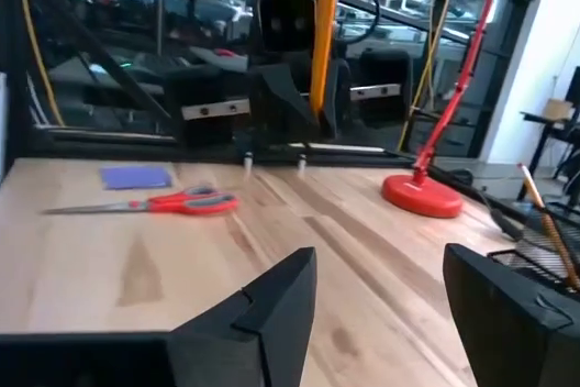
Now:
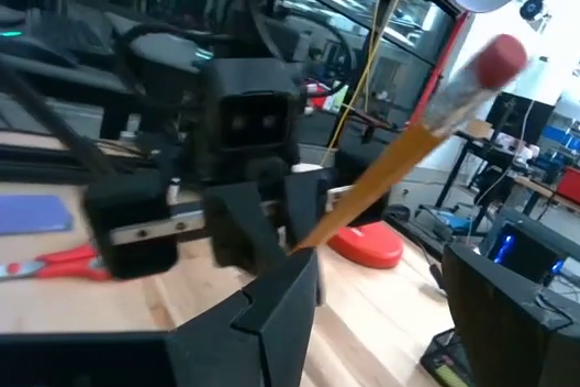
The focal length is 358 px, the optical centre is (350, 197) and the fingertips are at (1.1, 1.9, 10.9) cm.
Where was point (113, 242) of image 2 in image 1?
[185, 117]
